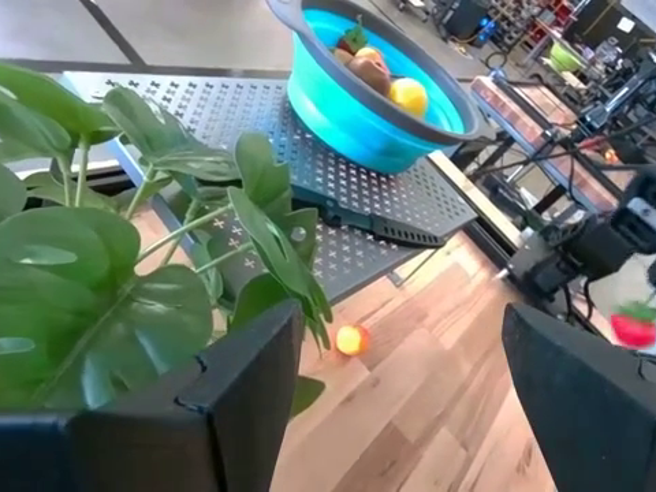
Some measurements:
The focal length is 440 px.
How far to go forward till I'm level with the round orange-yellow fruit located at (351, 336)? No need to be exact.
Close to 28cm.
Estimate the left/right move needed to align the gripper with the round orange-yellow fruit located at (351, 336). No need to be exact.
About 2cm left, I think.
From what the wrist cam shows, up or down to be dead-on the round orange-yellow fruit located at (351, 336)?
Needs to go down.
